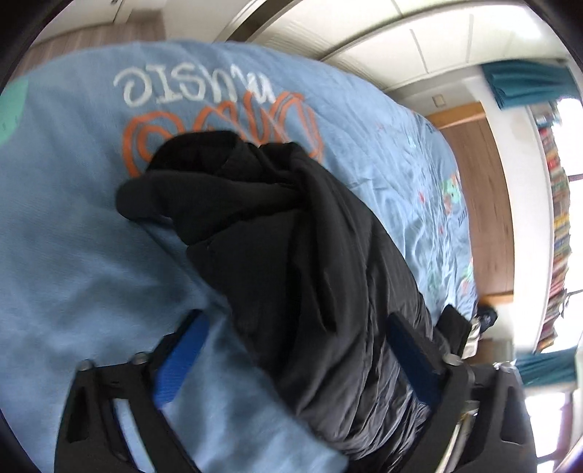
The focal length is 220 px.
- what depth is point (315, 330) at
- Maybe 9.5 cm.
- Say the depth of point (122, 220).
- That's 8.6 cm.
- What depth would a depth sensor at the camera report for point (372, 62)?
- Approximately 70.4 cm.
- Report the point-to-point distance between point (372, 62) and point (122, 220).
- 111.6 cm
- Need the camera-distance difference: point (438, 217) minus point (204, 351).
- Around 58.0 cm deeper.
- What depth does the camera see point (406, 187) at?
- Close to 38.6 cm.
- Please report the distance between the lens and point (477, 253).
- That's 125.8 cm.
